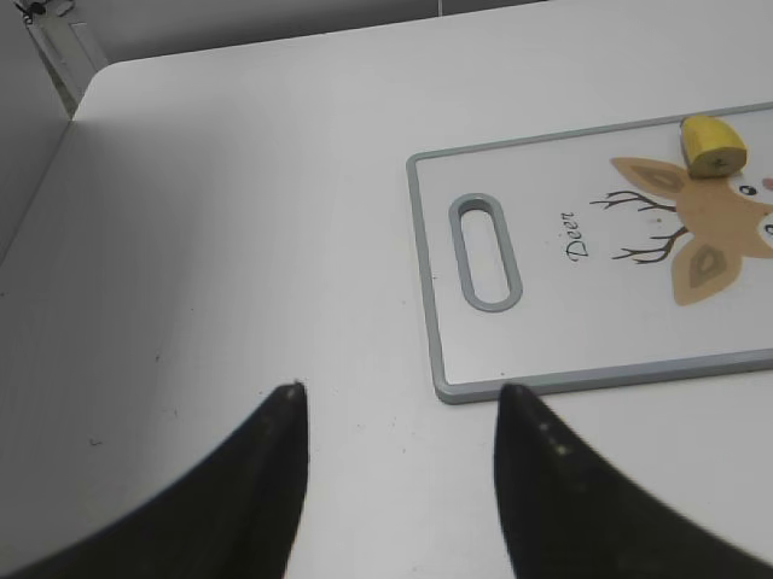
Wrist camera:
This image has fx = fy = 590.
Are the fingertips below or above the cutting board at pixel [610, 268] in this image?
Below
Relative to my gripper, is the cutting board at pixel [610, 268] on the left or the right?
Right
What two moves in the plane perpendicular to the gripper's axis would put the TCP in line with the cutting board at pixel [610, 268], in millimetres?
145 mm right / 67 mm down
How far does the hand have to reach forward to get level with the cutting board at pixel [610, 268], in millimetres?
274 mm
